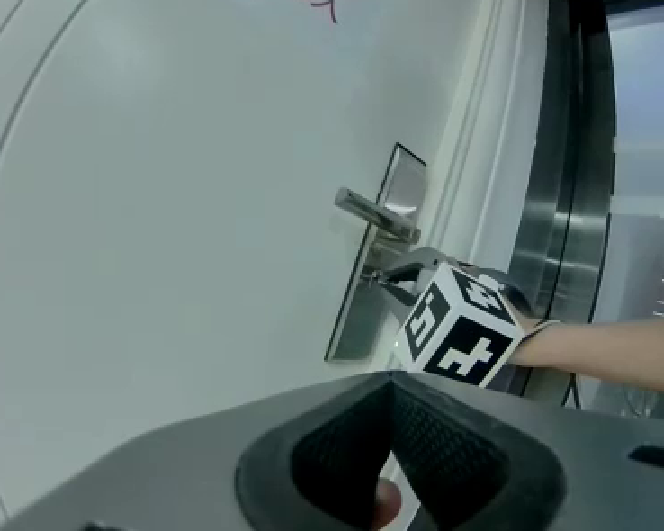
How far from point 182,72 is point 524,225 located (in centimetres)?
68.9

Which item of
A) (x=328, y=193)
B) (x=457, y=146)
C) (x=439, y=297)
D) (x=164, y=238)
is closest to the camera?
(x=439, y=297)

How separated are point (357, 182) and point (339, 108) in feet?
0.33

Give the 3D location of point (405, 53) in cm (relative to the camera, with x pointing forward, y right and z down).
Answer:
(34.7, 10.5, -33.9)

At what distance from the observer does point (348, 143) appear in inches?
13.23

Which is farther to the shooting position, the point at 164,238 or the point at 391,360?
the point at 391,360

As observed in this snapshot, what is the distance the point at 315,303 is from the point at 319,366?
0.09m

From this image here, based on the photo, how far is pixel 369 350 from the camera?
1.327ft

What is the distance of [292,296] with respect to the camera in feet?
1.11

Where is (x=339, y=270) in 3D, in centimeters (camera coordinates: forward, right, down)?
(36.3, 0.9, 0.7)

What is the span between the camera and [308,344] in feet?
1.18

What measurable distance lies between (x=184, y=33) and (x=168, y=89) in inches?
2.69

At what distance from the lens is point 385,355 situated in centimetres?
40.3

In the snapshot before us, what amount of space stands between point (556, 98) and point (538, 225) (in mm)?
395

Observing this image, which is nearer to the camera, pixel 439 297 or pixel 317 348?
pixel 439 297

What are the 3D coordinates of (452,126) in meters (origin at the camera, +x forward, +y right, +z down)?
(0.401, 0.202, -0.241)

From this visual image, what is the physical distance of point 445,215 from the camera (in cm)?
39.8

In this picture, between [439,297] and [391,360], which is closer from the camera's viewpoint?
[439,297]

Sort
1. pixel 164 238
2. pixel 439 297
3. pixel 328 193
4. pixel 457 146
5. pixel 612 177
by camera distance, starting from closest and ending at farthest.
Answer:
pixel 439 297
pixel 164 238
pixel 328 193
pixel 457 146
pixel 612 177

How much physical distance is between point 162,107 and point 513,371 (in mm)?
730

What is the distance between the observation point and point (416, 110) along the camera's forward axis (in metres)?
0.38

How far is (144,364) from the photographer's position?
0.27m

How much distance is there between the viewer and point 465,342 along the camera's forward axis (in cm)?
17.0
